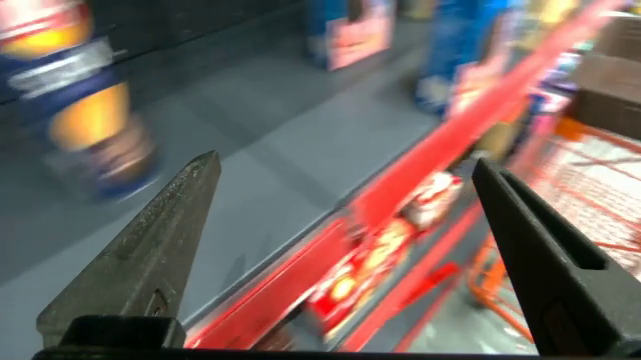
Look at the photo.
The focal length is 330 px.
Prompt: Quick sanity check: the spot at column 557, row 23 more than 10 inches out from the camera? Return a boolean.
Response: True

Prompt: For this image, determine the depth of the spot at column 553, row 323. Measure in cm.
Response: Roughly 8.2 centimeters

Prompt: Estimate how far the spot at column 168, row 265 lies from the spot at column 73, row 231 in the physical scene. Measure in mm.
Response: Roughly 260 millimeters

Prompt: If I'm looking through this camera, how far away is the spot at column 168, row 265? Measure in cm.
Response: Roughly 8.6 centimeters

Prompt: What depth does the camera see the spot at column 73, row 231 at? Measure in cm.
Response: Roughly 28.0 centimeters

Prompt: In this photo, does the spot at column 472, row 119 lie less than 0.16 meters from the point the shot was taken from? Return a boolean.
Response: False

